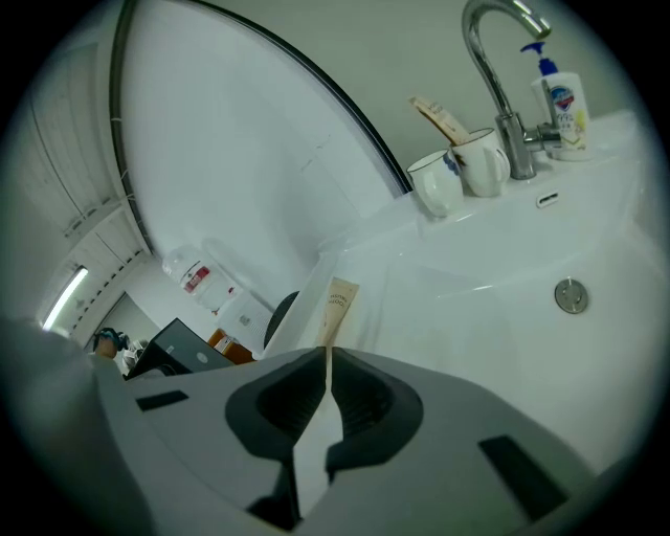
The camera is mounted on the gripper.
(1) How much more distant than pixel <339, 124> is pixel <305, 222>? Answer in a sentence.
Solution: From the camera, pixel <305, 222> is more distant than pixel <339, 124> by 205 mm.
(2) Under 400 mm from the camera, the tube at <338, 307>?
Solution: Yes.
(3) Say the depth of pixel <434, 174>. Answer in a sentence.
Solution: Pixel <434, 174> sits 177 mm from the camera.
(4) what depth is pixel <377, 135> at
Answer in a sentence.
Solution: The range from the camera to pixel <377, 135> is 342 mm.
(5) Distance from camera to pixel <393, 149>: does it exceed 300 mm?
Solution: Yes.
